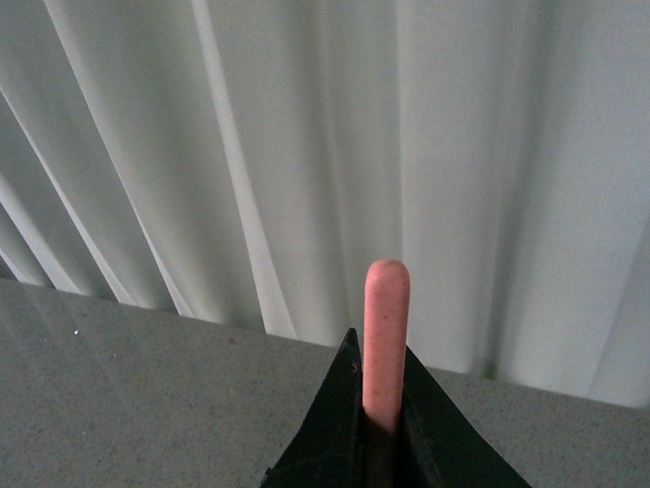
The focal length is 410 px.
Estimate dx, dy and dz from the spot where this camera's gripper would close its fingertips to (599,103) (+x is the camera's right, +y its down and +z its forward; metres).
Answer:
(0.183, -0.124, 0.178)

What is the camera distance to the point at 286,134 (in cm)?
37.7

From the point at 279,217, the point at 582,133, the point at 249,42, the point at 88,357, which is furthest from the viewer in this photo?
the point at 88,357

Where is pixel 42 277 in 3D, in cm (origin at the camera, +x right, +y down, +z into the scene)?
(-51.8, 5.1, 73.2)

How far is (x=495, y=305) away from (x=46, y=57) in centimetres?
56.1

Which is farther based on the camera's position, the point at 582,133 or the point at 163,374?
the point at 163,374

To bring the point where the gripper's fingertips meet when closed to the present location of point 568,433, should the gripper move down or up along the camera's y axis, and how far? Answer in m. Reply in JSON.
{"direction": "down", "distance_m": 0.158}

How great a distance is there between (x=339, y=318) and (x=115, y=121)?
1.151 ft

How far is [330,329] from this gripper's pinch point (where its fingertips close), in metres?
0.44

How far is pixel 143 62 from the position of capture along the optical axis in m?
0.40

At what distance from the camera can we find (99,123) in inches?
16.86

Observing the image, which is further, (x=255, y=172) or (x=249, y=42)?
(x=255, y=172)

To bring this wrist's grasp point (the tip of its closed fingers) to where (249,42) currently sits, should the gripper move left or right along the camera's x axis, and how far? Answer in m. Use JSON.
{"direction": "left", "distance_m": 0.070}

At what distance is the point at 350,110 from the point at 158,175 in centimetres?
23.4

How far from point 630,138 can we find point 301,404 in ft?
1.28

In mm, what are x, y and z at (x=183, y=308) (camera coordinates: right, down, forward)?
(-212, 89, 601)

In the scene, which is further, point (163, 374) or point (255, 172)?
point (163, 374)

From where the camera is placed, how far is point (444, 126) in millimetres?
311

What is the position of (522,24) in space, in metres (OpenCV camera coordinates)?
(0.143, -0.163, 0.292)

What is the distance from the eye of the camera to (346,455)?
6.1 cm

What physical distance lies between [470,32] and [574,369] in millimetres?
338

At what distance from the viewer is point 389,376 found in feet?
0.24

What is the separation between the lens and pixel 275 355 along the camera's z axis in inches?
20.73

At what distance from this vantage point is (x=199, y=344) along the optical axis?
56.1 cm

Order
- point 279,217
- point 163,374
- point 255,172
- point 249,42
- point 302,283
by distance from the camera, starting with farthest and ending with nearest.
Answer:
point 163,374 → point 302,283 → point 279,217 → point 255,172 → point 249,42

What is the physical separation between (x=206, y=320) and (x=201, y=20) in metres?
0.41

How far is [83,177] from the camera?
52.1cm
